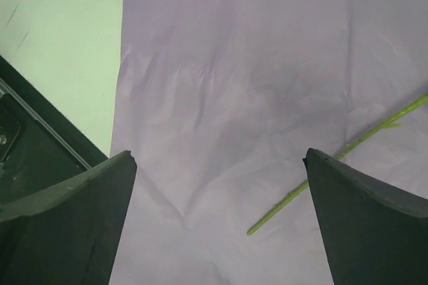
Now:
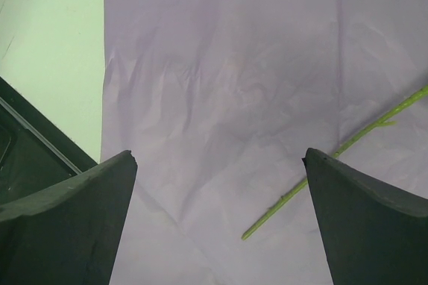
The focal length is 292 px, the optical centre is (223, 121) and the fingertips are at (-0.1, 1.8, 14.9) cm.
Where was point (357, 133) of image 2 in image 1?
[364, 134]
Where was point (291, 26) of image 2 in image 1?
[303, 31]
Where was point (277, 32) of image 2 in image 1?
[290, 36]
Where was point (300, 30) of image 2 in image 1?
[312, 35]
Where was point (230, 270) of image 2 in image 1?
[234, 265]
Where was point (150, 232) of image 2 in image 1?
[156, 226]
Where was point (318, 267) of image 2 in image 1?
[322, 263]
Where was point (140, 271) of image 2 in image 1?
[144, 265]
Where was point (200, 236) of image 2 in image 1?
[205, 231]
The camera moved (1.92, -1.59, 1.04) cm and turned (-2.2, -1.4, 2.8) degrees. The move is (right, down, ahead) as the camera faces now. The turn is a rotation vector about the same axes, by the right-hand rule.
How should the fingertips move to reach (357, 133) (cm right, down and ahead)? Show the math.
In image 1: (364, 134)
Lens distortion: small, but there's too little parallax to triangulate reliably
Estimated depth: about 26.6 cm
Right of the camera: about 12.4 cm
Down from the camera: about 1.1 cm
Offset = (right, down, depth) - fingertips = (12.4, 1.1, 26.6) - (-0.1, 1.8, 14.9) = (12.5, -0.7, 11.7) cm
Between the fingers? no
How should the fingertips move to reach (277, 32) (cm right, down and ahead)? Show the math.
In image 1: (290, 36)
Lens distortion: small
With the camera's turn undone = (290, 36) rotated by (2.2, 1.4, -2.8) degrees = (294, 20)
Disparity in x = 294 - 277 = 17 px
Pixels from centre = 294 - 223 = 71 px
Depth = (focal length * move right - pixels from centre * move ahead) / disparity = (292 * 1.92 - 71 * 1.04) / 17 = (560.64 - 73.84) / 17 = 486.8 / 17 = 28.6 cm
Right of the camera = (x - centre x) * depth / focal length = (277 - 223) * 28.6 / 292 = 5.3 cm
Down from the camera = (y - centre y) * depth / focal length = (32 - 121) * 28.6 / 292 = -8.7 cm
Offset = (right, down, depth) - fingertips = (5.3, -8.7, 28.6) - (-0.1, 1.8, 14.9) = (5.4, -10.5, 13.7) cm
Between the fingers? no
